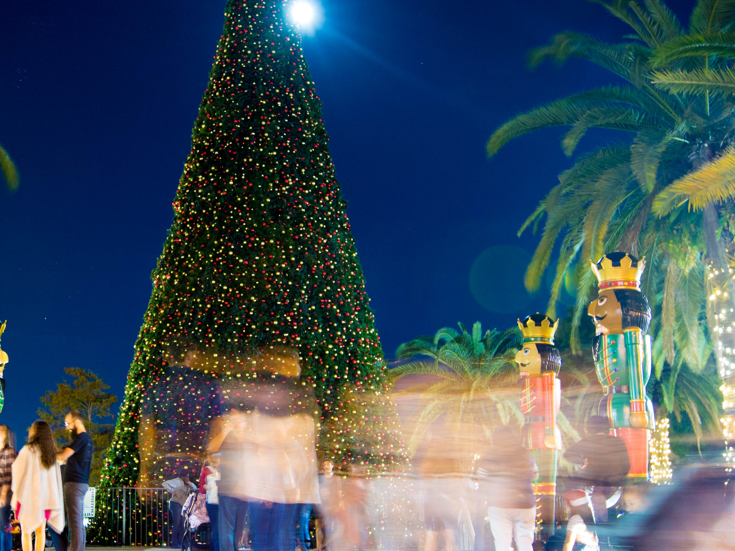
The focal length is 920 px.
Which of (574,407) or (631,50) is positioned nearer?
(631,50)

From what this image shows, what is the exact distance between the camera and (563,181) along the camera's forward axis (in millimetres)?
17113

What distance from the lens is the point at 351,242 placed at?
20160mm

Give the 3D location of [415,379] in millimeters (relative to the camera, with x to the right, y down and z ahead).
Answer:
(1748, 3980, 35746)

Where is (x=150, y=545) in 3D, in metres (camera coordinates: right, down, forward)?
(-4.54, 5.67, 18.72)

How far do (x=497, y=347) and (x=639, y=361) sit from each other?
23441mm

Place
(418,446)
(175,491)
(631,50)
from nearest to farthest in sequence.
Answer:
(418,446), (175,491), (631,50)

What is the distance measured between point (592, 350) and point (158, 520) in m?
12.7

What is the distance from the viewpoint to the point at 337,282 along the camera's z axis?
19.6 metres

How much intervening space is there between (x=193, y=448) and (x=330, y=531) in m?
4.36

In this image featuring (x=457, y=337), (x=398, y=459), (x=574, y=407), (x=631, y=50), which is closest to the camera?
(x=631, y=50)

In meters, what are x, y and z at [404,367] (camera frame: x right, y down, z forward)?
(1.25, 3.32, 33.53)

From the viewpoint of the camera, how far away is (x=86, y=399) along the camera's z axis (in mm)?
41960

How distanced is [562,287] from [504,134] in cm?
388

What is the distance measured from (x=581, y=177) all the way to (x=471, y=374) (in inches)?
723

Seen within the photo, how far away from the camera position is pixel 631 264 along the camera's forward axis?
13.4 m

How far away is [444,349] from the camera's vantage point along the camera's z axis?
36.1 metres

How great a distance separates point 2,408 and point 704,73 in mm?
11195

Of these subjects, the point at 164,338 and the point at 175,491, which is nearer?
the point at 175,491

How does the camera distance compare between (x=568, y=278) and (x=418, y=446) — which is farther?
(x=568, y=278)

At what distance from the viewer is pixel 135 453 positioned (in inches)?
718

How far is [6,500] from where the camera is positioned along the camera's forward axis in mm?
10369

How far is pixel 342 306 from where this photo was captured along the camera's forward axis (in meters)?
19.5
